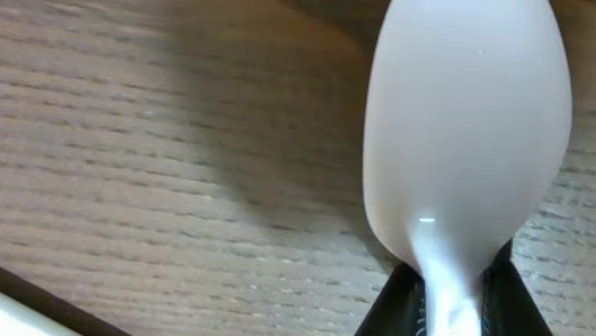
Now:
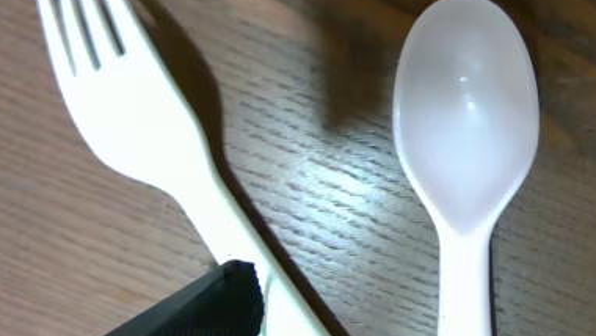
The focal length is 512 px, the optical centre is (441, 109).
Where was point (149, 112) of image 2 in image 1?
out of view
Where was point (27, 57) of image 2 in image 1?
out of view
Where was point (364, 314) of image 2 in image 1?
out of view
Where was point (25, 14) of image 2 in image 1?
out of view
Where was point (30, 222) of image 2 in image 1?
out of view
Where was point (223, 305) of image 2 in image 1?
on the gripper
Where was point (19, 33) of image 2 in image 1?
out of view
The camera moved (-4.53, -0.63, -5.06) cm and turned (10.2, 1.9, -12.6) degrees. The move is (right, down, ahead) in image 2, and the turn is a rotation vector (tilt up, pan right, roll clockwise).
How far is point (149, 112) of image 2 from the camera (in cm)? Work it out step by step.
Same point in image 1: out of view, so can't triangulate
Estimated depth: about 12.2 cm
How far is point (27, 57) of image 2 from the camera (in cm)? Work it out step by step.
Same point in image 1: out of view, so can't triangulate
Estimated depth: about 12.4 cm
